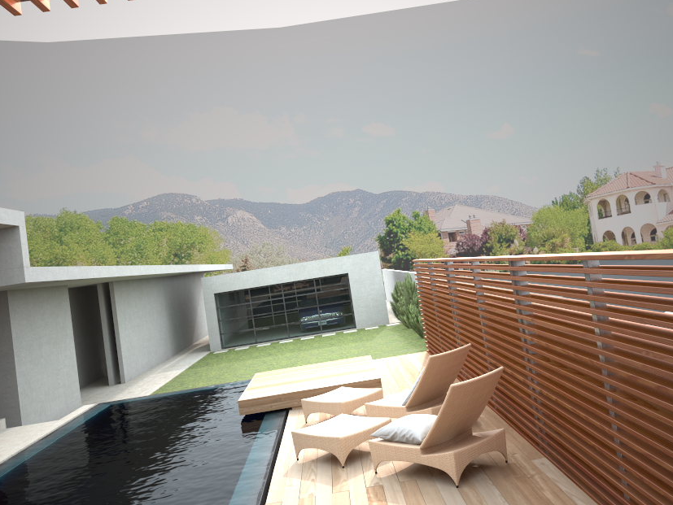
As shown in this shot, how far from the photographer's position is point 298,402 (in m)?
10.2

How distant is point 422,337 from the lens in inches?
834

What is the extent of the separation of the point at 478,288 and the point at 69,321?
488 inches

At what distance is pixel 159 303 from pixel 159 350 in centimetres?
186

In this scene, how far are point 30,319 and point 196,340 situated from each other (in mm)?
17652

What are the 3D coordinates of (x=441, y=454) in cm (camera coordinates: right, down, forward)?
(86, 164, 599)

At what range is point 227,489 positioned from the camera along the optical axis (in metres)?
6.92

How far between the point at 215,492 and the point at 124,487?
1.24 metres

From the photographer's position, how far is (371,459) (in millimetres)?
7093

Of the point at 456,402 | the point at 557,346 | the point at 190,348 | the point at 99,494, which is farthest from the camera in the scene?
the point at 190,348

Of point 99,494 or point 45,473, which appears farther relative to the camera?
point 45,473

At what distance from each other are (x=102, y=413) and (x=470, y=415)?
8.14 m

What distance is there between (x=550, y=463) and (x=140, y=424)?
6.77 m

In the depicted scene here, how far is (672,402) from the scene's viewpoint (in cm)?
370

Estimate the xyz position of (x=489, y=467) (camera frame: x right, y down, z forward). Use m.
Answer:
(1.31, 1.83, 6.30)

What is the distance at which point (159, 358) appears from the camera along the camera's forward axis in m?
25.7

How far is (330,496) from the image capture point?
6205 millimetres

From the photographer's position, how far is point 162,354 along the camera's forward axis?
26183mm

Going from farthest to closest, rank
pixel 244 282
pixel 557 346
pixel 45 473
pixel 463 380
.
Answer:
pixel 244 282, pixel 463 380, pixel 45 473, pixel 557 346

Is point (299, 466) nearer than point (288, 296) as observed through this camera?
Yes

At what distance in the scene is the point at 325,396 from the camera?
365 inches

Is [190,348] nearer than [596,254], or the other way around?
[596,254]

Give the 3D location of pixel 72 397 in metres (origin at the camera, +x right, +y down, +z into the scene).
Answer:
(-6.13, 3.34, 17.11)
